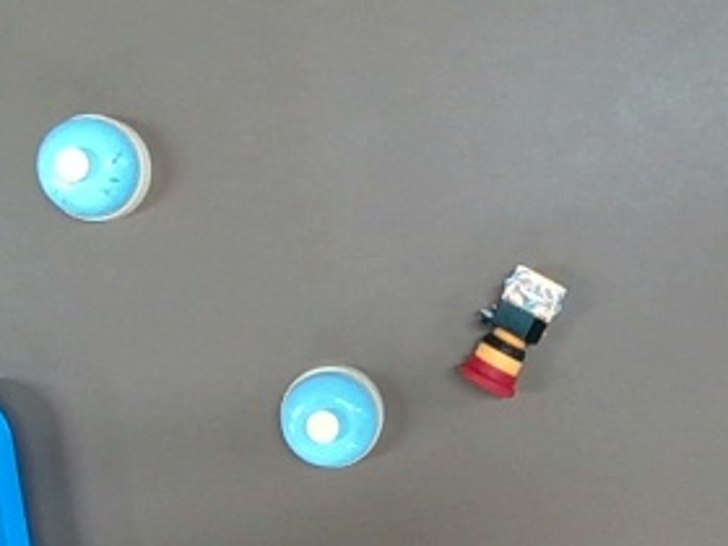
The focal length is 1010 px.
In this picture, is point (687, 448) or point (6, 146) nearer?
point (687, 448)

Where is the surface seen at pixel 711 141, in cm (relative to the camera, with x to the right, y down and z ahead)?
(21.3, -8.1, 60.5)

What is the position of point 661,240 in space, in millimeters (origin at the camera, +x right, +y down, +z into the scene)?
(185, -20, 612)

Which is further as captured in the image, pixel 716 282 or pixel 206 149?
pixel 206 149

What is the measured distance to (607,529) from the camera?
2.050 ft

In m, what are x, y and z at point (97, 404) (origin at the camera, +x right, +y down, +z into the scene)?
(-0.169, 0.085, 0.668)

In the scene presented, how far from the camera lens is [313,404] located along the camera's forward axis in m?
0.610

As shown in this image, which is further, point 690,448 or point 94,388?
point 94,388

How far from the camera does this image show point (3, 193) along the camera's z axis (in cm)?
66.9

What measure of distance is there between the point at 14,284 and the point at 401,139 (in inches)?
10.35

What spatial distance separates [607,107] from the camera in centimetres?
61.3

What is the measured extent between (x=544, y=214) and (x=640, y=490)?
0.611ft

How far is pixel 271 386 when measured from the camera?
0.651m

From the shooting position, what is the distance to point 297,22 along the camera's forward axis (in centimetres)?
63.8

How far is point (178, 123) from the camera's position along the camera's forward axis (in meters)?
0.651

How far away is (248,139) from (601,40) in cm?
22.5

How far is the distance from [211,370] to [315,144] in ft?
0.517

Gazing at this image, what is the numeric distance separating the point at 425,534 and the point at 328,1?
33.9 centimetres

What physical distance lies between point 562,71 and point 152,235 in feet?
0.902

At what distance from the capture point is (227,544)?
0.661 m

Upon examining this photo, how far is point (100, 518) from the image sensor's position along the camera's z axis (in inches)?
26.44
